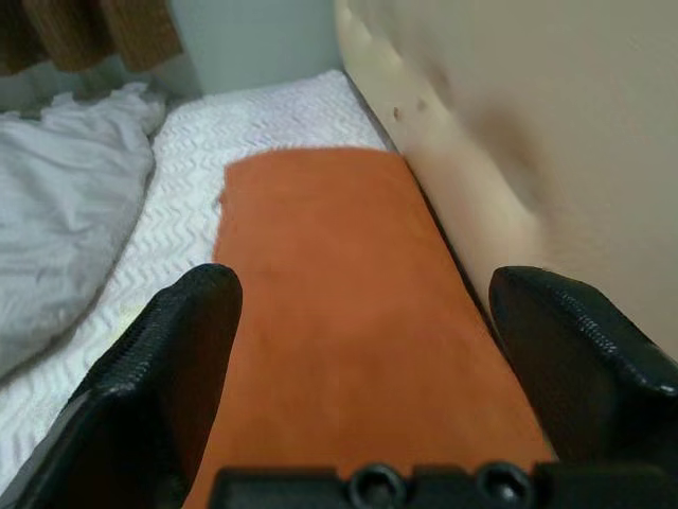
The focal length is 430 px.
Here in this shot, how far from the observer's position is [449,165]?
38.4 centimetres

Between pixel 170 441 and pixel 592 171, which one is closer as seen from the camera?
pixel 170 441

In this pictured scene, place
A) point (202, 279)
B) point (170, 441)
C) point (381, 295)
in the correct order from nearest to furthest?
point (170, 441), point (202, 279), point (381, 295)

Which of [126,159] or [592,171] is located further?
[126,159]

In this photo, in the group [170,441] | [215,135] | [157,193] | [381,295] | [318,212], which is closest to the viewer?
[170,441]

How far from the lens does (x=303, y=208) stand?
0.395 metres

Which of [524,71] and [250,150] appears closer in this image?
[524,71]

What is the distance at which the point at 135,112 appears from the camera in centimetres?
83.4

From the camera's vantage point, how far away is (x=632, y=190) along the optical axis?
17.1 cm

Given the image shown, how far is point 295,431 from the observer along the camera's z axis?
0.235 m

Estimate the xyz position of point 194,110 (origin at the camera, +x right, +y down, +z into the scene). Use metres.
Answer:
(-0.307, -0.296, 0.903)

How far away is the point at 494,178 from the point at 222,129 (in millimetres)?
634

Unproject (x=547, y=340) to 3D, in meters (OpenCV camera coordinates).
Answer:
(0.038, 0.016, 0.077)

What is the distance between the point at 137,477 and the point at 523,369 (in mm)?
72

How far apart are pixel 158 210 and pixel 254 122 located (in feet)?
0.943

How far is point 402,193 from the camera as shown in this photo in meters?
0.430

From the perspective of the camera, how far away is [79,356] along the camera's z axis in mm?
430

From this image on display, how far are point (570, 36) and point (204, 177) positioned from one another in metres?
0.593

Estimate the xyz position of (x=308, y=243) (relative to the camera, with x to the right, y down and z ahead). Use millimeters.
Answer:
(-25, -6, 350)

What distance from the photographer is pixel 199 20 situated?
2.959ft

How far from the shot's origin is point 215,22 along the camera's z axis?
90.7cm

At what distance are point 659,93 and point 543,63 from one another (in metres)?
0.077
